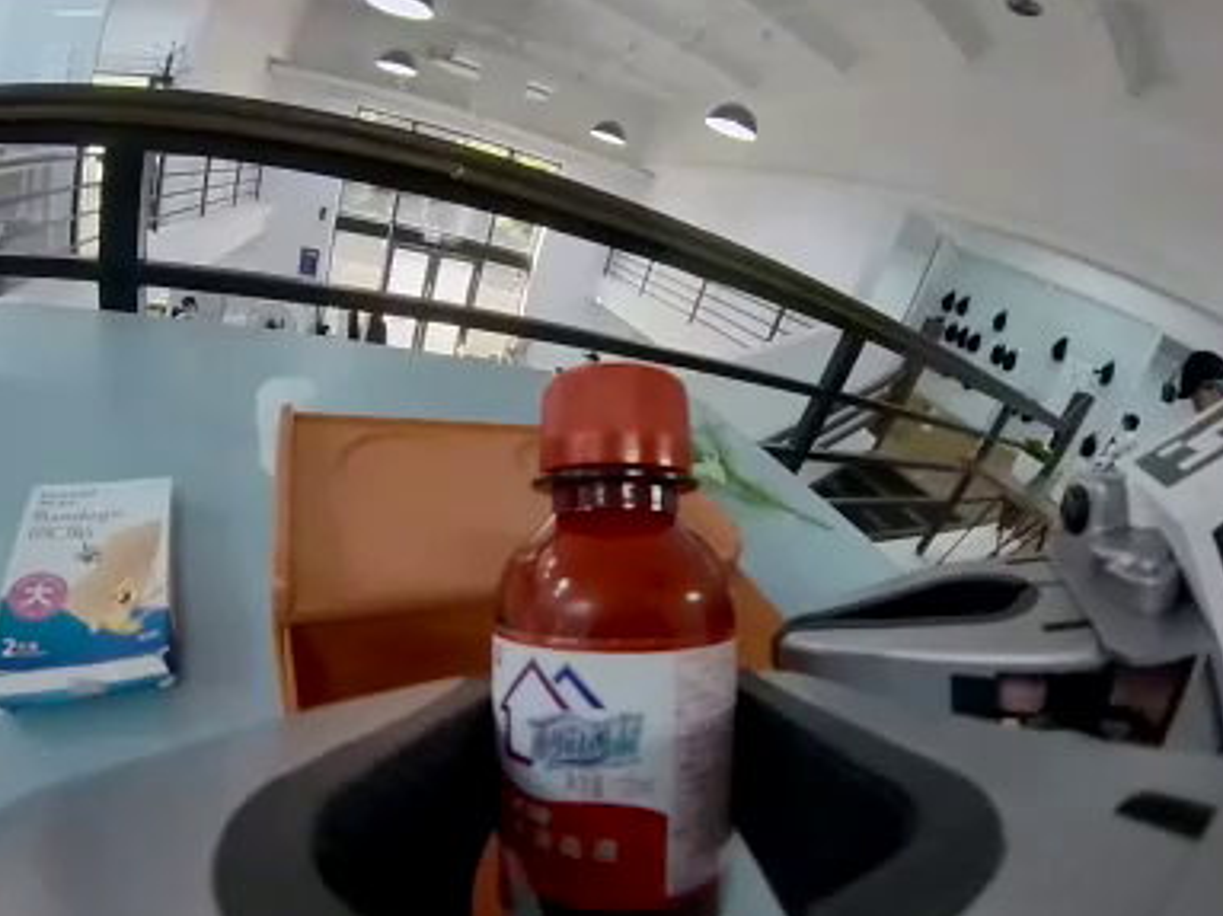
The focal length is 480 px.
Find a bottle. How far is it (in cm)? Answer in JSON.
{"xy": [614, 684], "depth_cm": 6.8}
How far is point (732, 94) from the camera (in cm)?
473.1
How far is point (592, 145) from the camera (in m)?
5.429
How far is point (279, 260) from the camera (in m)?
4.176
